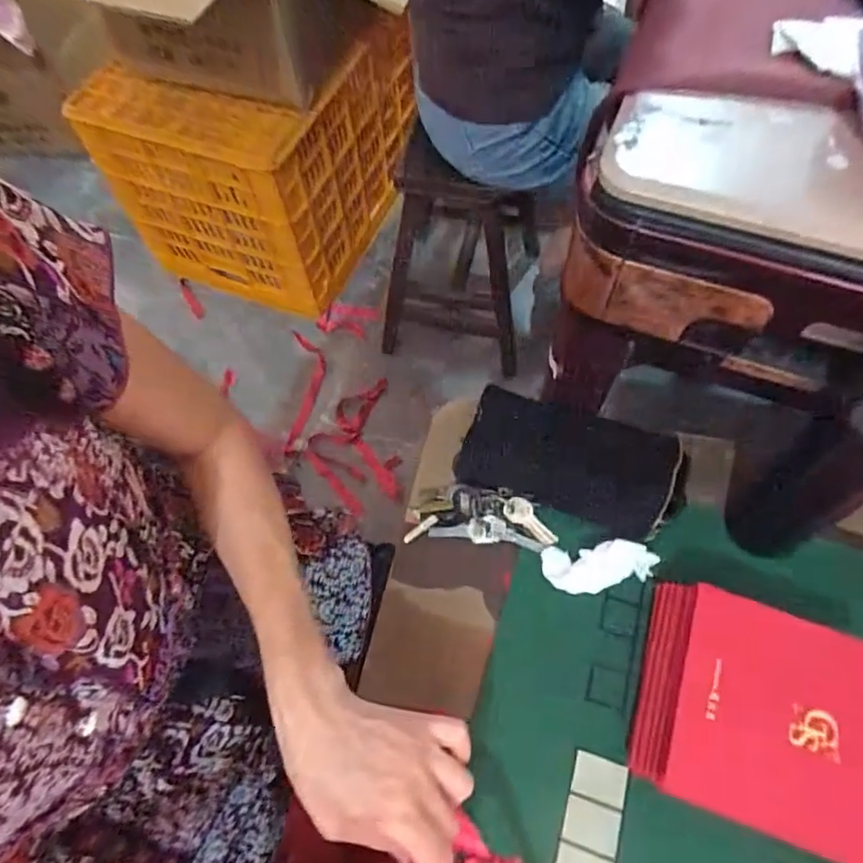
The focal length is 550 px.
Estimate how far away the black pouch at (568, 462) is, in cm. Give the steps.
Edges: (463, 440), (682, 503)
Physical size: about 21.6 cm
Apparent size = sqrt((682 - 463)^2 + (503 - 440)^2) = 228 px
Distance from the camera = focal length * physical size / apparent size = 550 * 21.6 / 228 = 52.1 cm
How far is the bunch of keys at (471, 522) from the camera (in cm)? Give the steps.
Edges: (406, 532), (558, 542)
Physical size: about 14.1 cm
Apparent size = sqrt((558 - 406)^2 + (542 - 532)^2) = 152 px
Distance from the camera = focal length * physical size / apparent size = 550 * 14.1 / 152 = 51.0 cm
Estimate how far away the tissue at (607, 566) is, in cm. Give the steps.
Edges: (542, 574), (660, 560)
Physical size: about 10.3 cm
Apparent size = sqrt((660 - 542)^2 + (574 - 560)^2) = 119 px
Distance from the camera = focal length * physical size / apparent size = 550 * 10.3 / 119 = 47.6 cm
